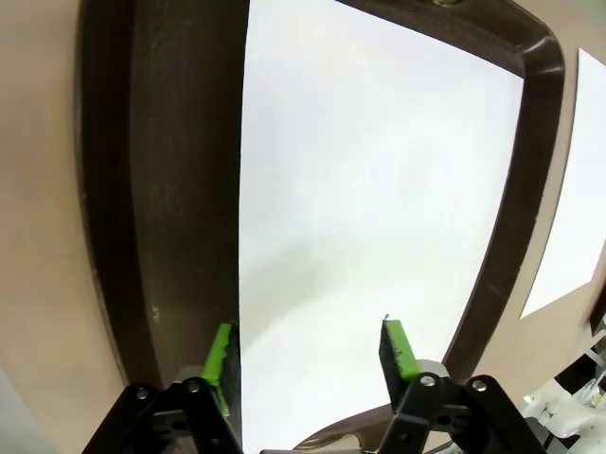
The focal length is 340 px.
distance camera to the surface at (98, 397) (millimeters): 189
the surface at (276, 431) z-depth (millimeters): 256
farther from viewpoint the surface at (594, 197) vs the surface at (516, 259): surface at (594, 197)
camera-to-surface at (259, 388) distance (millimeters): 226
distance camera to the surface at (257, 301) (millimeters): 194
